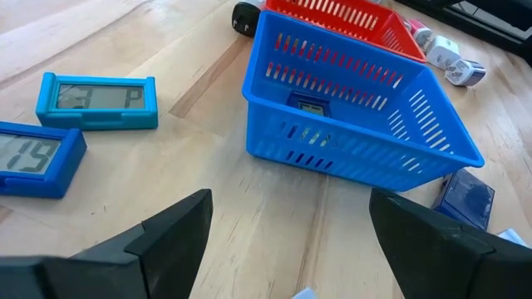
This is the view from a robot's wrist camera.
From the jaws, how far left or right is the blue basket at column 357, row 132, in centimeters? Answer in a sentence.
The lateral shift required before the jaws line up with the blue basket at column 357, row 132 is 3.9cm to the right.

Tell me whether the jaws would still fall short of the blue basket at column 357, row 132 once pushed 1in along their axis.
Yep

